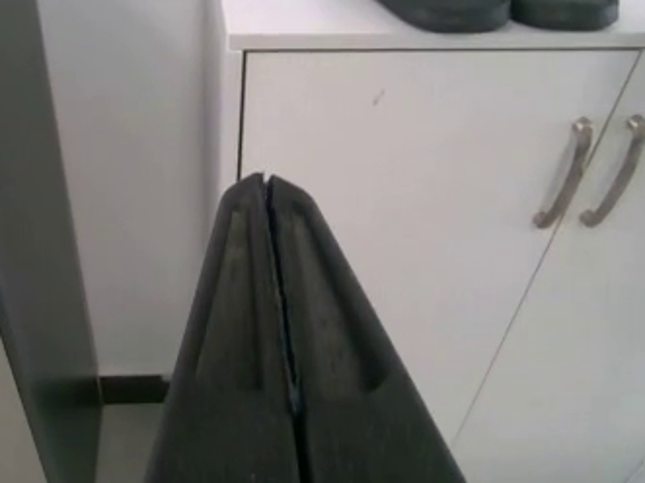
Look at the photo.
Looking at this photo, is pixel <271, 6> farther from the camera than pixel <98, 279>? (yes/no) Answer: No
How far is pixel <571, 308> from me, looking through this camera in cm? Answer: 66.2 centimeters
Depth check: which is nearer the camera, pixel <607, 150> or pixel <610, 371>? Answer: Pixel <607, 150>
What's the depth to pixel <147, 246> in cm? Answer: 88.7 centimeters
